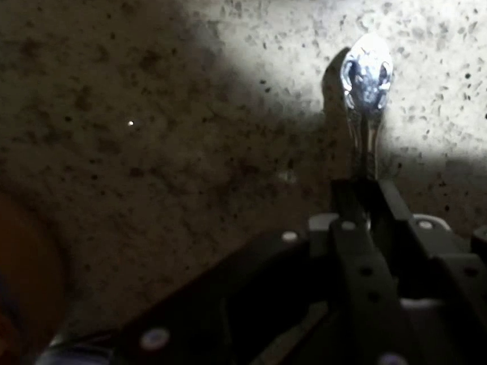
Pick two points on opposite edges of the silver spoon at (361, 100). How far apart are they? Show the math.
Real size ~ 5.1 cm
Edge pixels: (353, 154), (372, 33)
Apparent size = sqrt((372 - 353)**2 + (154 - 33)**2) = 122 px
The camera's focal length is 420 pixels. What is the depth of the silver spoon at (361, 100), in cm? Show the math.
Depth = focal length * real size / apparent size = 420 * 5.1 / 122 = 17.6 cm
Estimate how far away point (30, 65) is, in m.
0.164
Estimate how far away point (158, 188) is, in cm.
18.5
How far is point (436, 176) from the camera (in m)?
0.196
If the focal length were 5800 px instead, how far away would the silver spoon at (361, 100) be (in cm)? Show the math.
Depth = focal length * real size / apparent size = 5800 * 5.1 / 122 = 242.5 cm
